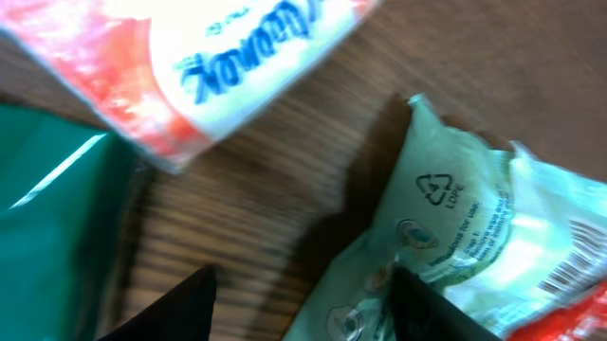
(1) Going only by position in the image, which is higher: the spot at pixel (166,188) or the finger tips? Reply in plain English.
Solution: The spot at pixel (166,188) is higher in the image.
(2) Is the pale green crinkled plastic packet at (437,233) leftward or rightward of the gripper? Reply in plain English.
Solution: To bring the tool in line with the pale green crinkled plastic packet at (437,233), nudge it right.
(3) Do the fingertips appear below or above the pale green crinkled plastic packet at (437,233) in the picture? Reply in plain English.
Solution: In the picture, the fingertips are below the pale green crinkled plastic packet at (437,233).
